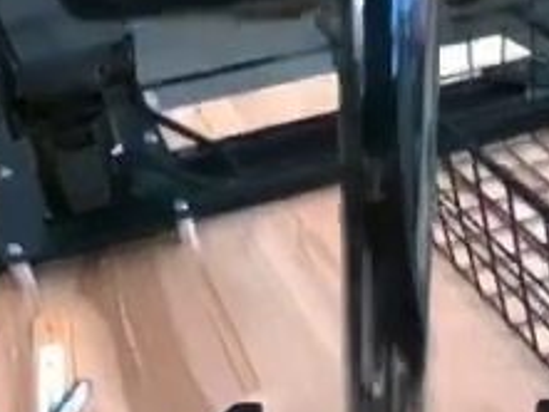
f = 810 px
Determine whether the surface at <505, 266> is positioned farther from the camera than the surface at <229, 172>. No.
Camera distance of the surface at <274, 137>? 24.1 inches.
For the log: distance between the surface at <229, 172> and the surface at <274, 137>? 2.1 inches.
